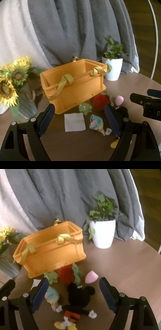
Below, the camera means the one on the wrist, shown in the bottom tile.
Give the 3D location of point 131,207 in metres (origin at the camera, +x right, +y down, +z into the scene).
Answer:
(0.269, -0.223, 0.326)

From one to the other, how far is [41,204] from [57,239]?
9.00 inches

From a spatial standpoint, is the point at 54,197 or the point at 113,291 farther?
the point at 54,197

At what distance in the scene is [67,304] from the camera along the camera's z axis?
214 millimetres

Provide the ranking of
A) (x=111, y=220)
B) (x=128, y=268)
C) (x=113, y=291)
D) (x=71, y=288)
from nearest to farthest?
(x=113, y=291), (x=71, y=288), (x=128, y=268), (x=111, y=220)

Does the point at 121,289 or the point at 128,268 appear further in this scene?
the point at 128,268

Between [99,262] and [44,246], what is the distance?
23.5cm

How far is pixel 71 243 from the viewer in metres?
0.310

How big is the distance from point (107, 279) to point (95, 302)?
9.6cm

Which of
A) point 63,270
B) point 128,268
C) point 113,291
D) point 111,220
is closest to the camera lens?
point 113,291

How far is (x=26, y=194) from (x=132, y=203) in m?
0.545

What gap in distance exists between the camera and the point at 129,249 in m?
0.389

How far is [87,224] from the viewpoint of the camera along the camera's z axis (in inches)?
20.26

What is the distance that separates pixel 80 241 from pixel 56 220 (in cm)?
19.9

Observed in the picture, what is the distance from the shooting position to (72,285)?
23.9cm

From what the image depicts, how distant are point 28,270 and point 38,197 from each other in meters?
0.345

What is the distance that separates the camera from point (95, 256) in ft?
1.258

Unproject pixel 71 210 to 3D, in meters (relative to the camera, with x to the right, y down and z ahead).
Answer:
(-0.043, -0.201, 0.389)

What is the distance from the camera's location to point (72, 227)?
366 mm

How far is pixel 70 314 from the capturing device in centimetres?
15.6

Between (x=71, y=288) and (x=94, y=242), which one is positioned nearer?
(x=71, y=288)

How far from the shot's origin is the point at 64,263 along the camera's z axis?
0.347 metres

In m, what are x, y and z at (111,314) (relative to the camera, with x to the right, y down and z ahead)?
(0.097, 0.185, 0.166)
